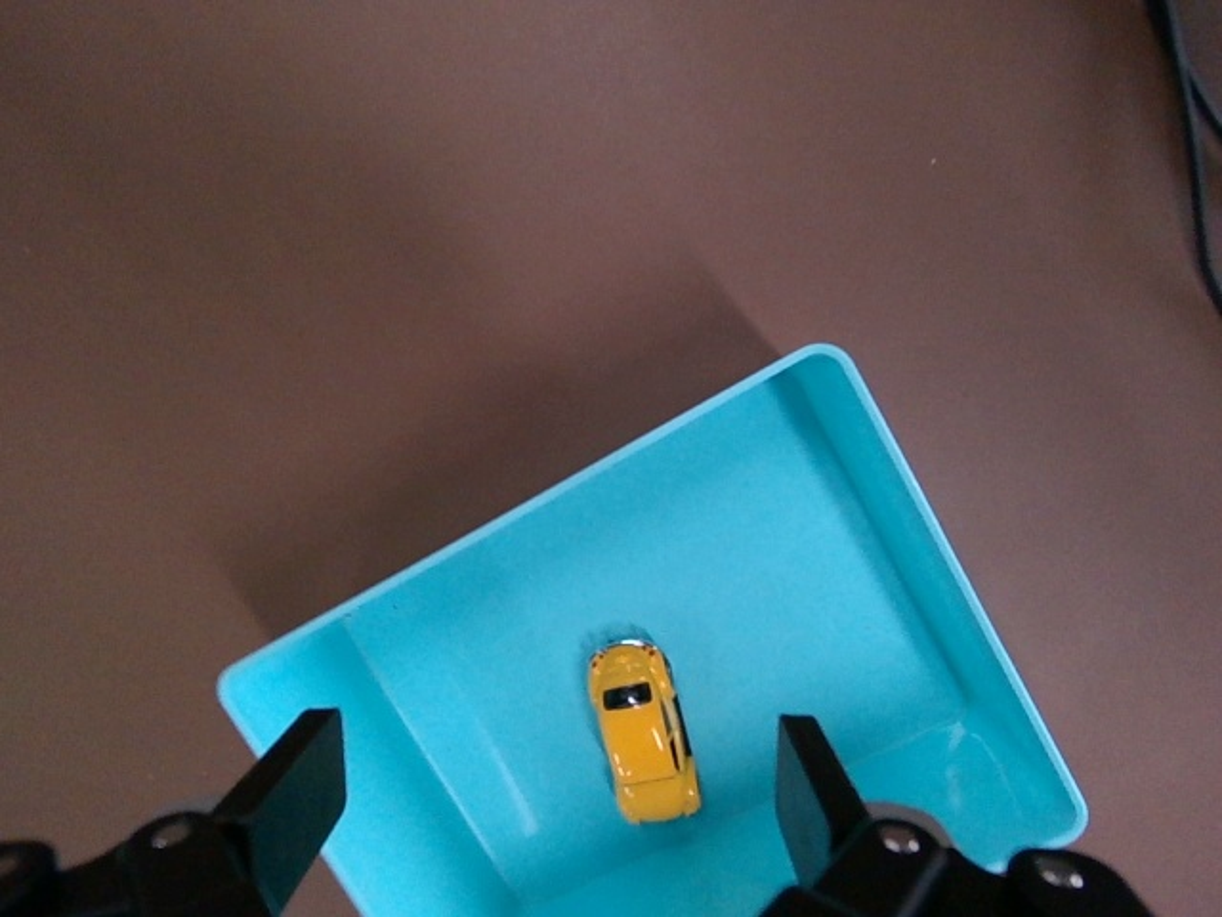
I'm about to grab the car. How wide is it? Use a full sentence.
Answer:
The physical width of the car comes out to 47 millimetres.
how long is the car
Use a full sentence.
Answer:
The overall length of the car works out to 103 millimetres.
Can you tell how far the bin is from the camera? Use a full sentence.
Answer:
The camera's distance to the bin comes out to 408 millimetres.
